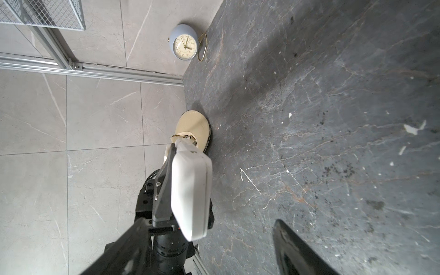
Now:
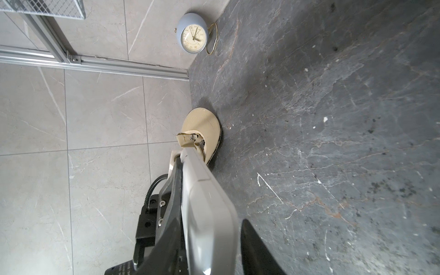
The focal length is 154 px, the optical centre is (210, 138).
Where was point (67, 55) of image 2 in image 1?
[69, 62]
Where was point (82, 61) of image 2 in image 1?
[83, 68]
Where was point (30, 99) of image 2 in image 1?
[34, 102]
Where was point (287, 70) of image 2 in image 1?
[261, 73]
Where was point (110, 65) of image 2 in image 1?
[109, 71]
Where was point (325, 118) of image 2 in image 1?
[290, 114]
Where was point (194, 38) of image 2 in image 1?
[185, 46]
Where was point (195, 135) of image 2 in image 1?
[188, 136]
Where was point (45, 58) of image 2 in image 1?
[49, 65]
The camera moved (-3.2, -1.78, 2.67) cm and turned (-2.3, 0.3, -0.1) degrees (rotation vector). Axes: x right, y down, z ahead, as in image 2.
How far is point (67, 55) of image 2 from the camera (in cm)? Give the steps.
In image 1: (69, 62)
Lens distortion: small, but non-square pixels can throw off triangulation
Depth by eye ≈ 49.8 cm
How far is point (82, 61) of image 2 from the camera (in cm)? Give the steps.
In image 1: (83, 68)
Lens distortion: small, but non-square pixels can throw off triangulation
Depth by eye ≈ 54.0 cm
